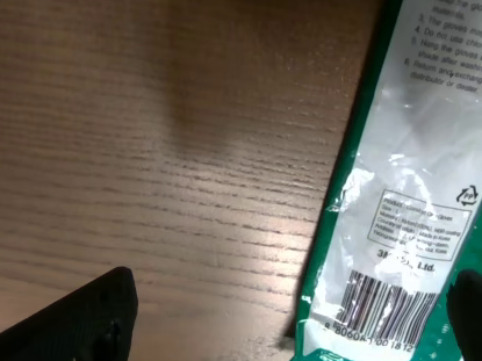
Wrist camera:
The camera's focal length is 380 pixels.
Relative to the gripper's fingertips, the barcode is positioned 4.0 cm to the right, 5.6 cm down and 4.2 cm forward.
